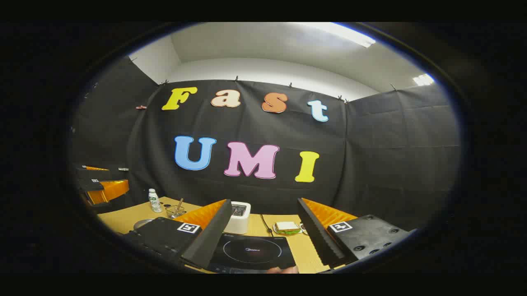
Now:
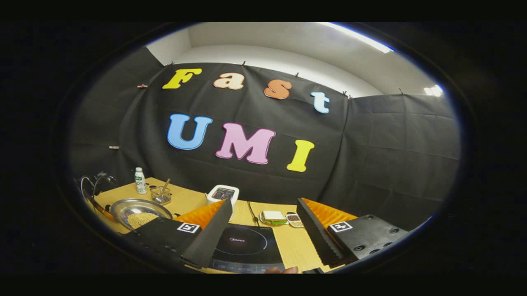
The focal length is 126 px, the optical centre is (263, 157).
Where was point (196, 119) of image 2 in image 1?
[200, 140]
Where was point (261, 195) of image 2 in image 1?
[273, 208]
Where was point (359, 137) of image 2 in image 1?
[361, 139]
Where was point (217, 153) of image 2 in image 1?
[225, 172]
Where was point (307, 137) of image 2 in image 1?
[311, 148]
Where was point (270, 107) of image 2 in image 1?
[270, 122]
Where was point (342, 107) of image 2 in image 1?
[341, 112]
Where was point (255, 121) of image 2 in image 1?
[257, 138]
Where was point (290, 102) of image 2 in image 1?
[288, 114]
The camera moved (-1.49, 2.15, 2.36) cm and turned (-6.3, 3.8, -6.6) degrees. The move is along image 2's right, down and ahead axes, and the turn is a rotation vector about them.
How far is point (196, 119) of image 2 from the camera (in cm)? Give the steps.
In image 1: (200, 140)
Lens distortion: too large to triangulate
Depth by eye ≈ 74.1 cm
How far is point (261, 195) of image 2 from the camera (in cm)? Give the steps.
In image 1: (273, 208)
Lens distortion: too large to triangulate
Depth by eye ≈ 86.0 cm
